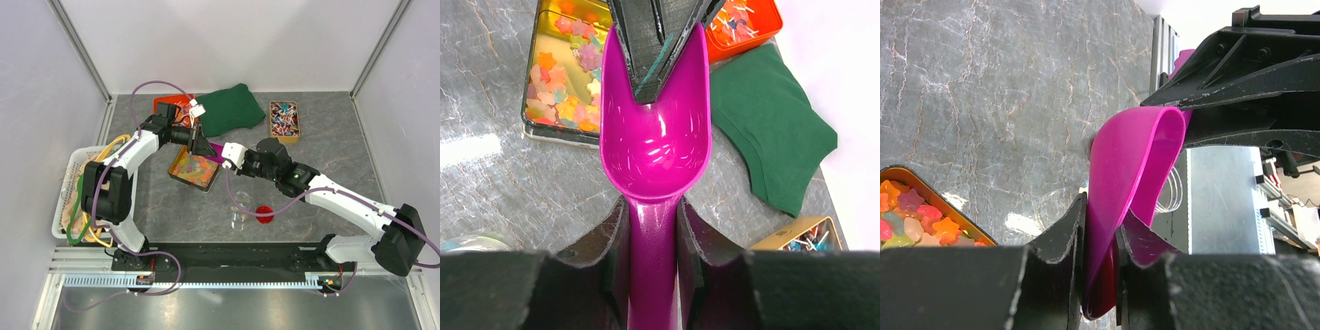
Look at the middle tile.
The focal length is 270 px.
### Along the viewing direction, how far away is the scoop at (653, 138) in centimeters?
16.3

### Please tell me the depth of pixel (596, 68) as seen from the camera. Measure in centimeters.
35.0

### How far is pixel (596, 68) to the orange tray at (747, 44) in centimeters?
25.9

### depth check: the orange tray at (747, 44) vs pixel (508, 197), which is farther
orange tray at (747, 44)

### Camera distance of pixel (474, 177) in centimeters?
27.6

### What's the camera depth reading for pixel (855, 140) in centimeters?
50.5

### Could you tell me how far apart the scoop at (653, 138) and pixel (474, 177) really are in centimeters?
22.2

